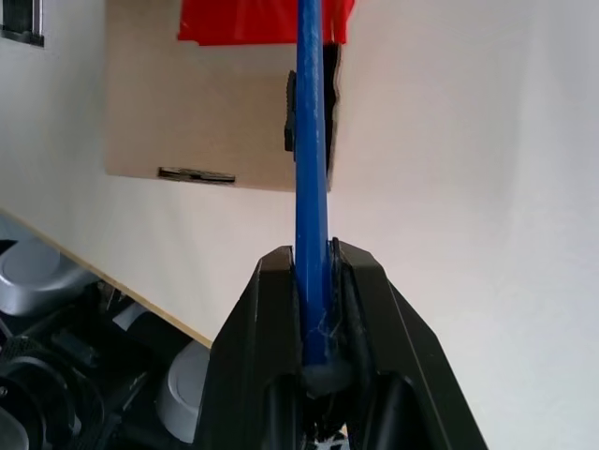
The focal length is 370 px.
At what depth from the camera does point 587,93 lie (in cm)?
16.8

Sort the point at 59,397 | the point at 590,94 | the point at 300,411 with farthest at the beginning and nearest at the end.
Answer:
the point at 59,397 > the point at 590,94 > the point at 300,411

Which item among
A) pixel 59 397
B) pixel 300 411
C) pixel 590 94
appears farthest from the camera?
pixel 59 397

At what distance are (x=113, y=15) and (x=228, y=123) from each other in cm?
6.4

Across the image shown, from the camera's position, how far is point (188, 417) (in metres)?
0.305

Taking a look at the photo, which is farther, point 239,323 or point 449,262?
point 449,262

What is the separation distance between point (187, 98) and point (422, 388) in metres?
0.127

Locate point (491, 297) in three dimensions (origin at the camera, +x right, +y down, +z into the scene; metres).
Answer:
(0.103, 0.038, 0.190)

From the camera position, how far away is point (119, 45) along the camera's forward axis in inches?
5.72

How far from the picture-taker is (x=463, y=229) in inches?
7.43

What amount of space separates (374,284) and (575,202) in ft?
0.519

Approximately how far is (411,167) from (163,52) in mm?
127

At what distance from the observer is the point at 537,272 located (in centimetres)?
18.2

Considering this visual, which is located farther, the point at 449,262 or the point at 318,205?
the point at 449,262

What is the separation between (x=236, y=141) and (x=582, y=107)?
0.160 meters

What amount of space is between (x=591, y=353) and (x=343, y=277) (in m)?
0.182

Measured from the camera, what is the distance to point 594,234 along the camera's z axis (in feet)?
0.570

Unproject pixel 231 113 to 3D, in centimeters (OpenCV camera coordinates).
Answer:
(-2.2, -4.1, 13.7)

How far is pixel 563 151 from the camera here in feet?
0.568

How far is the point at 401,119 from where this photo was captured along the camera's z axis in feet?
0.618

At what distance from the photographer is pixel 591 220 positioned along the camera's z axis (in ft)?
0.570

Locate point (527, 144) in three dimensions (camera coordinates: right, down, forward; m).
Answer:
(0.113, -0.038, 0.177)
